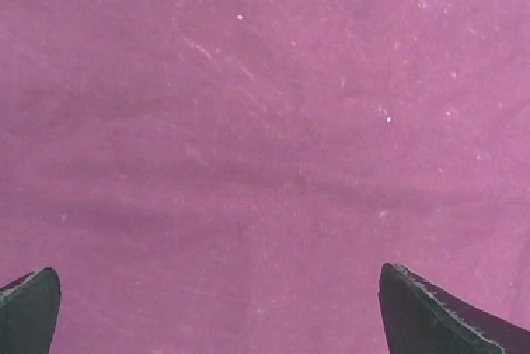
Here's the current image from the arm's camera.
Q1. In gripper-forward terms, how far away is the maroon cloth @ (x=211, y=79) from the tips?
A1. 4.4 in.

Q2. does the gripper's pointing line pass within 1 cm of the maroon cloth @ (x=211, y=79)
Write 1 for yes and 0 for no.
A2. 0

